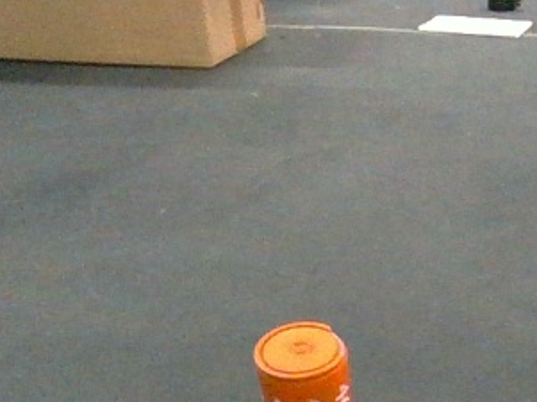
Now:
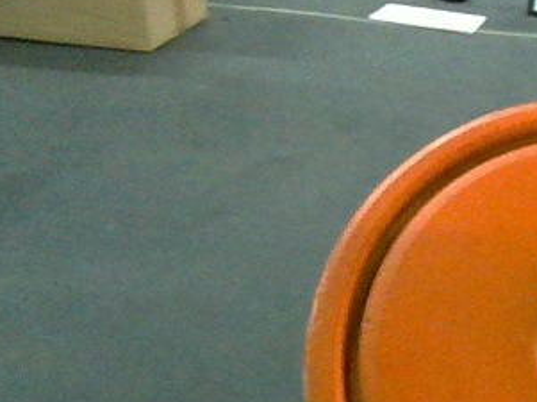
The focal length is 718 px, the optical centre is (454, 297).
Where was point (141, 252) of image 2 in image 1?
[189, 229]
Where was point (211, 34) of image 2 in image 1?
[268, 51]
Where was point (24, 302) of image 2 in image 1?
[83, 271]
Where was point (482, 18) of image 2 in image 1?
[529, 23]
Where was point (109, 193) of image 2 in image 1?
[165, 183]
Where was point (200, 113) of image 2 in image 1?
[252, 115]
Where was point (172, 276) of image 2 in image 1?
[214, 247]
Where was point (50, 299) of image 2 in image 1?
[106, 267]
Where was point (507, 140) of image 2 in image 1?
moved
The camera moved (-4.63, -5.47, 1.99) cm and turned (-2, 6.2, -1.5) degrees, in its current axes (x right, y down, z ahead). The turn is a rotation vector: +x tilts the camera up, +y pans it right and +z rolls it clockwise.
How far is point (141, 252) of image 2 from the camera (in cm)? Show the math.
Same point in image 1: (189, 229)
Lens distortion: small
Corrected for the turn = (189, 229) rotated by (2, -6.2, 1.5) degrees = (98, 191)
Disparity in y = 191 - 252 = -61 px
Pixels from centre = 191 - 297 = -106 px
Depth = (focal length * move down - pixels from centre * move ahead) / disparity = (718 * (-5.47) - (-106) * 1.99) / (-61) = (-3927.46 - (-210.94)) / (-61) = -3716.52 / (-61) = 60.9 cm
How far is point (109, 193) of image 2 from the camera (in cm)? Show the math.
Same point in image 1: (165, 183)
Lens distortion: small
Corrected for the turn = (165, 183) rotated by (2, -6.2, 1.5) degrees = (72, 141)
Disparity in y = 141 - 193 = -52 px
Pixels from centre = 141 - 297 = -156 px
Depth = (focal length * move down - pixels from centre * move ahead) / disparity = (718 * (-5.47) - (-156) * 1.99) / (-52) = (-3927.46 - (-310.44)) / (-52) = -3617.02 / (-52) = 69.6 cm
